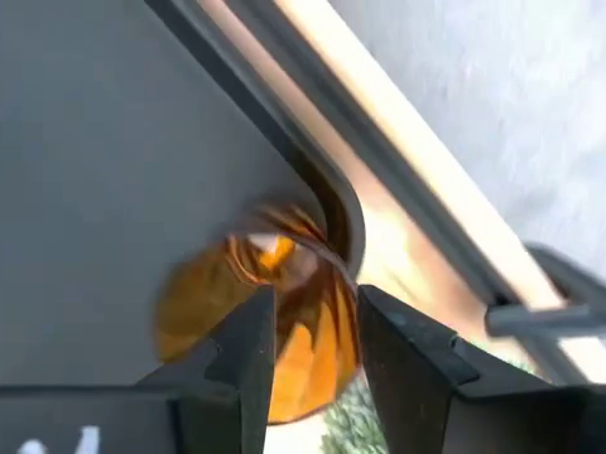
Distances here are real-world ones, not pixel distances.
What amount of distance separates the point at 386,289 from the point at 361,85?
0.136m

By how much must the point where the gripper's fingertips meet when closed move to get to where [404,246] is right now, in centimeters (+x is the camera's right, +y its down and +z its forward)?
(6.2, -0.6, 16.6)

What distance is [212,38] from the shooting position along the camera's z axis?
228 millimetres

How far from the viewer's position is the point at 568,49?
83.6 cm

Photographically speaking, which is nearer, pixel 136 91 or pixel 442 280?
pixel 136 91

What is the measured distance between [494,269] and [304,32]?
0.188m

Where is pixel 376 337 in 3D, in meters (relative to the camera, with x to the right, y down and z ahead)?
(0.016, 0.024, 0.091)

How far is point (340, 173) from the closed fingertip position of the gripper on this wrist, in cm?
14.9

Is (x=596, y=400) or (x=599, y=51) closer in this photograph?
(x=596, y=400)

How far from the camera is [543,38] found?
0.815m

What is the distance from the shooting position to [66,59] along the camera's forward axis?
240 mm

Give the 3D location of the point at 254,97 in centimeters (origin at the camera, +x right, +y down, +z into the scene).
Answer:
(-2.9, -7.6, 24.1)

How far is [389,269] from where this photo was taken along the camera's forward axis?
0.280 metres

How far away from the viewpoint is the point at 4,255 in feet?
0.903

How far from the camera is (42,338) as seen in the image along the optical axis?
29.4 cm

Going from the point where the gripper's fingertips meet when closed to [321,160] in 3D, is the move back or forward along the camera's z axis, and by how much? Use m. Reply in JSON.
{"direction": "forward", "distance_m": 0.138}

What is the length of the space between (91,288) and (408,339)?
0.270 meters

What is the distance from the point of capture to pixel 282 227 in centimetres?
27.0

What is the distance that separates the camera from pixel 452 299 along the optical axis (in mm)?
287

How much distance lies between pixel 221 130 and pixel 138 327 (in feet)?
0.510

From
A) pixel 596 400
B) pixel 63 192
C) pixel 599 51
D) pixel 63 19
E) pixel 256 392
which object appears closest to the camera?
pixel 596 400

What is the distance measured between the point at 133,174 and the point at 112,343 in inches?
5.11

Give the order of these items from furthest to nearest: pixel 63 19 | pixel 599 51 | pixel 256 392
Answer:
pixel 599 51 → pixel 63 19 → pixel 256 392

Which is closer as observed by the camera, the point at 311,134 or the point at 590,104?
the point at 311,134

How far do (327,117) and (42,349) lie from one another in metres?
0.269

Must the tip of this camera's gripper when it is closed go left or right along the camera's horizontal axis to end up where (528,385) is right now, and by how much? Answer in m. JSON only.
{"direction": "right", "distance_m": 0.027}

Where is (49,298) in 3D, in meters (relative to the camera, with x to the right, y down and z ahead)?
(-0.183, 0.052, 0.285)
